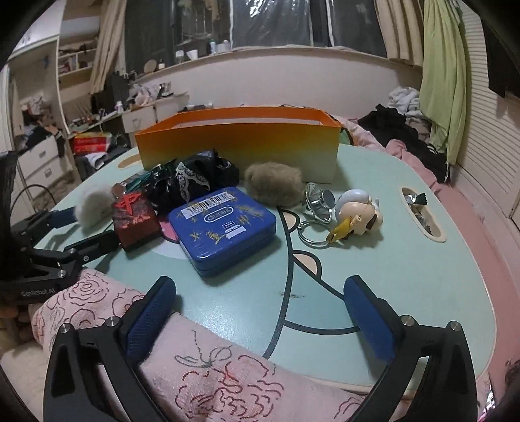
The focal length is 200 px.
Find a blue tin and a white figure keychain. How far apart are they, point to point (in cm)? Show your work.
Blue tin: pixel (224, 224), depth ≈ 13.5 cm
White figure keychain: pixel (356, 214), depth ≈ 13.9 cm
Difference in the image plane ≈ 9.8 cm
Depth difference = 13.9 - 13.5 = 0.4 cm
Total distance = sqrt(difference in the image plane^2 + depth difference^2) = sqrt(9.8^2 + 0.4^2) = 9.8 cm
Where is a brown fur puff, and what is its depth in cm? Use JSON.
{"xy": [275, 187], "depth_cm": 17.3}
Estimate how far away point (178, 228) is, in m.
0.133
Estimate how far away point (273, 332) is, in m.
0.097
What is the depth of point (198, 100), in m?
1.390
